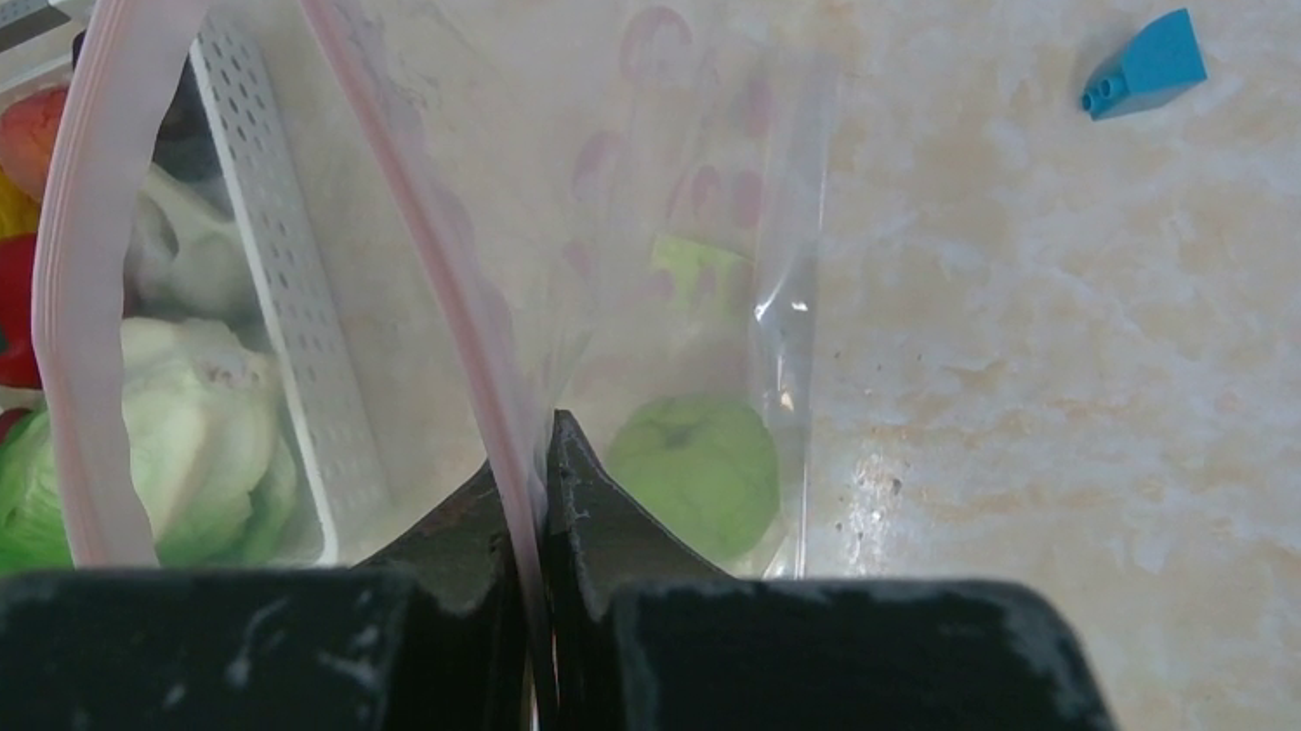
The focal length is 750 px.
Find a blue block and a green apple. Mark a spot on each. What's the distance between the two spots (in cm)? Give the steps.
Blue block: at (1147, 63), depth ≈ 30.8 cm
Green apple: at (699, 473), depth ≈ 33.6 cm
Gap across the image ≈ 25.2 cm
Depth gap = 33.6 - 30.8 = 2.8 cm
Straight-line distance = √(gap across the image² + depth gap²) = √(25.2² + 2.8²) = 25.4 cm
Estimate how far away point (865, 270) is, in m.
0.350
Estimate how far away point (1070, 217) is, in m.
0.336
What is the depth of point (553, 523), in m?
0.092
